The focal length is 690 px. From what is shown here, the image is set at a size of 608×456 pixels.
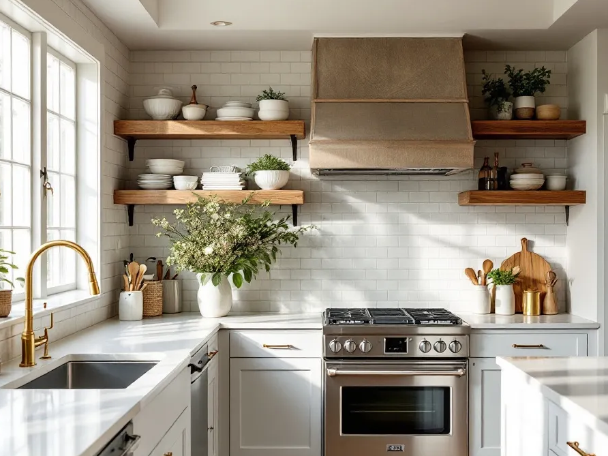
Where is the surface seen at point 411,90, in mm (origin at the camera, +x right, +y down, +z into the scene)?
(658, -843, 4283)

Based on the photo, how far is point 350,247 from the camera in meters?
4.69

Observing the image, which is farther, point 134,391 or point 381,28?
point 381,28

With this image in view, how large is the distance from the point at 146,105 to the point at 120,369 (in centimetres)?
211

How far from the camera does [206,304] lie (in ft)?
14.1

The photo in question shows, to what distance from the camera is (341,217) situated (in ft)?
15.4

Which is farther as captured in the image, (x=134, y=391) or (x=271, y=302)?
(x=271, y=302)

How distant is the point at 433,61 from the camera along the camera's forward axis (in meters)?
4.33

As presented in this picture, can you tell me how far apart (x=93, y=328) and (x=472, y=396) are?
2.20m

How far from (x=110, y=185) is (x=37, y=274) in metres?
0.97

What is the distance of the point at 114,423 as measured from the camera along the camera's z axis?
1.88 meters

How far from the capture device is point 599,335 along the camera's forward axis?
163 inches

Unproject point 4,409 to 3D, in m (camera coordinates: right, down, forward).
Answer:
(-0.87, 0.53, 2.00)

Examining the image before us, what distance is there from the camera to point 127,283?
13.8 ft

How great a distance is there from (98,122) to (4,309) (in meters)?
1.58

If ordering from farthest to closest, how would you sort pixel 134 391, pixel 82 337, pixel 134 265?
pixel 134 265
pixel 82 337
pixel 134 391

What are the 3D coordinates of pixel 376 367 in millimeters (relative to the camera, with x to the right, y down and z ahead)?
(417, 799, 3960)

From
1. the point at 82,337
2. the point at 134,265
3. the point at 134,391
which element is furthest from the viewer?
the point at 134,265

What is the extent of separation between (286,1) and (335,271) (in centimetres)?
176

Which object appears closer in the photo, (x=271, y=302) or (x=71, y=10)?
(x=71, y=10)

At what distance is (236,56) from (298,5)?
0.76 meters

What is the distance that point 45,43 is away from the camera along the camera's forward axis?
11.4 feet

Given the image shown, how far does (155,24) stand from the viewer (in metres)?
4.13
